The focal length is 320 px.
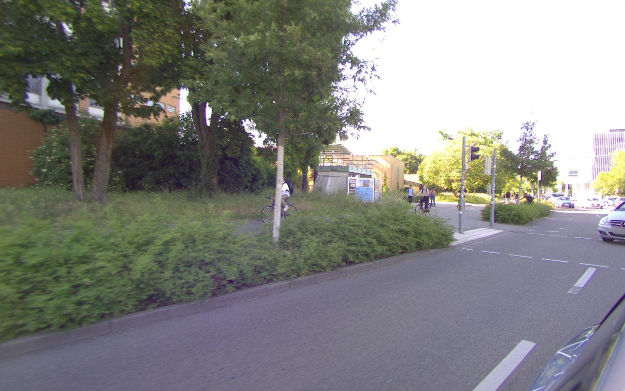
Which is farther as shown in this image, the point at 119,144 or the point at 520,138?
the point at 119,144

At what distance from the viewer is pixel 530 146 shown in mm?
18491

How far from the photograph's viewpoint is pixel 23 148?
17761 mm

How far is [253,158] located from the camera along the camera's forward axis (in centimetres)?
2526

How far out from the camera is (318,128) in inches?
233

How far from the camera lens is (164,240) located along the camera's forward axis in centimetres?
435

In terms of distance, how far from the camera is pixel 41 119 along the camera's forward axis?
18.3 meters

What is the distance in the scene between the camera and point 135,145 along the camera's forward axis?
21695 mm

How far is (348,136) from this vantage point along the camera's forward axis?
6.00m

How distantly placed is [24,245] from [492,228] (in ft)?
48.0

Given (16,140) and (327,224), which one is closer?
(327,224)

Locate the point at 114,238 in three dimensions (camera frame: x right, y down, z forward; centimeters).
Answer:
(-247, 57, 412)

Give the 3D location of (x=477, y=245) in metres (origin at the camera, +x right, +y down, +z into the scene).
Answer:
(4.89, 1.49, 9.36)

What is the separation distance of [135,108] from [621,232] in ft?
53.3

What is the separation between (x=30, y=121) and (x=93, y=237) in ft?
64.2

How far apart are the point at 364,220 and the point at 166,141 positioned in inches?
684

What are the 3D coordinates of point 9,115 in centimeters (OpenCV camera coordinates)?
(-1590, -389, 1721)

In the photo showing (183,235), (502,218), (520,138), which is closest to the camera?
(183,235)

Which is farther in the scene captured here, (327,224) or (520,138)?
(520,138)

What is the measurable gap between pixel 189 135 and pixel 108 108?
10.7m

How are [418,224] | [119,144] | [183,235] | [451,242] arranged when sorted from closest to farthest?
1. [183,235]
2. [418,224]
3. [451,242]
4. [119,144]

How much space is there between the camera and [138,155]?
71.5 ft

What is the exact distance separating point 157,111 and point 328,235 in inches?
317
